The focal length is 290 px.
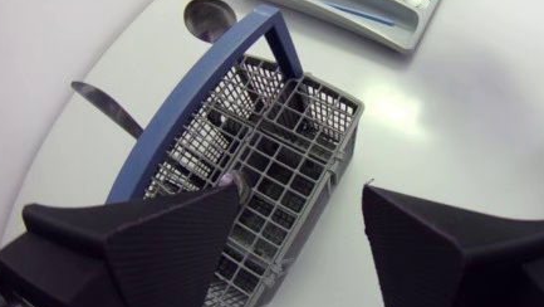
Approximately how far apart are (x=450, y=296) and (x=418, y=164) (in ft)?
1.004

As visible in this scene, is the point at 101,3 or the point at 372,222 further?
the point at 101,3

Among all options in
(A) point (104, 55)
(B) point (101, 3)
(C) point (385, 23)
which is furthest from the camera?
(A) point (104, 55)

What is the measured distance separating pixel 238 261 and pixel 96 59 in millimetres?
561

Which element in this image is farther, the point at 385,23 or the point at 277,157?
the point at 385,23

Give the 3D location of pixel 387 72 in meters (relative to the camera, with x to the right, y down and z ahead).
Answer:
(0.162, -0.113, 0.365)

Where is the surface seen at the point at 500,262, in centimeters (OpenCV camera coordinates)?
(3.9, 2.1, 3.6)

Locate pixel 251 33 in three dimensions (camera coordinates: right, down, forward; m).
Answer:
(-0.014, -0.072, 0.163)

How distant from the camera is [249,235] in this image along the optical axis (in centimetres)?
21.9

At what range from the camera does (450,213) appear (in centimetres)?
6.1

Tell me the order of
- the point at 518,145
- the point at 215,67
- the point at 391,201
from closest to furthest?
the point at 391,201
the point at 215,67
the point at 518,145

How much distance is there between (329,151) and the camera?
8.76 inches

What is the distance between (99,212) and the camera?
0.056 m

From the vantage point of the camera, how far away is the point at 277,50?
214 mm

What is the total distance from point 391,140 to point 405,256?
0.956 ft

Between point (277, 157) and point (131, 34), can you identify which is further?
point (131, 34)

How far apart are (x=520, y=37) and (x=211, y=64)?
0.528 m

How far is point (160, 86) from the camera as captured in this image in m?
0.445

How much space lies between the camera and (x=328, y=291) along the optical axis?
291 mm

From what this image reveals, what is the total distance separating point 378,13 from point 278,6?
17.6 cm

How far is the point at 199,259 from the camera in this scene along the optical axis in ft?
0.261

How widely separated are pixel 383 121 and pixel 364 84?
0.061m

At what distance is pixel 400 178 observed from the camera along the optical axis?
0.315 m
